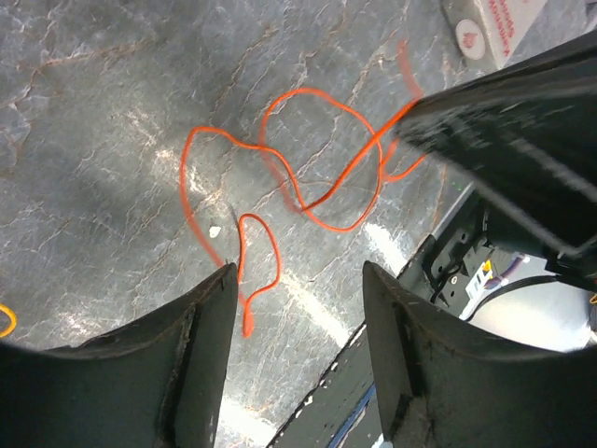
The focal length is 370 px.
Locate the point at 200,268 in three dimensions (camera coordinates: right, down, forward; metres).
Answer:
(-0.057, 0.024, 0.201)

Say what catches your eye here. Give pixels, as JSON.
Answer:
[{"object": "orange cable", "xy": [305, 91]}]

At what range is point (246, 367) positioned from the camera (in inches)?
9.27

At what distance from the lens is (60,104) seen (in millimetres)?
148

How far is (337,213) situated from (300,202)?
1.28 inches

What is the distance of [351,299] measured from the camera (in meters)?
0.279

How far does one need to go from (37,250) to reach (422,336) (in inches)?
6.29

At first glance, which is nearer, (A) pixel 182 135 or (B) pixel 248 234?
(A) pixel 182 135

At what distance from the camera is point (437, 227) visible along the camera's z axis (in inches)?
12.84

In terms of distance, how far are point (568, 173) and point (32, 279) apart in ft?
0.690

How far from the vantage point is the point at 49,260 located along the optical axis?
6.24 inches

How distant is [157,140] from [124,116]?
0.056 feet

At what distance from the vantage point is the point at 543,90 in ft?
0.339

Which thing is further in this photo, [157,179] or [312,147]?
[312,147]

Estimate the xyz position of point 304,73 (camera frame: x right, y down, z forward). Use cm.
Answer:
(0.0, -8.8, 21.2)

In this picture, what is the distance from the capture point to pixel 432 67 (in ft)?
0.905

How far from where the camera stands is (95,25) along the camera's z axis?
0.491 ft

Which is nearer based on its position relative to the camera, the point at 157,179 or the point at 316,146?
the point at 157,179
